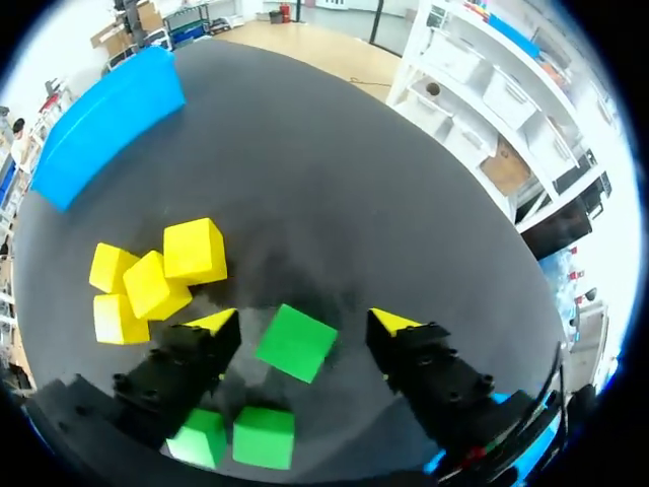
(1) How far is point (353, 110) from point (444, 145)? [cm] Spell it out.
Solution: One hundred twelve centimetres.
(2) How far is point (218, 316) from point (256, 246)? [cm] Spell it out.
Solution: Five centimetres.
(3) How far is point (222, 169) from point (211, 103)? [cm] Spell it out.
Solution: Eleven centimetres.
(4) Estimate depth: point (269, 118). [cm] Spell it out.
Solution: Eighteen centimetres.
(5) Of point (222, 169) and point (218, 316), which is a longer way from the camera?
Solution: Point (222, 169).
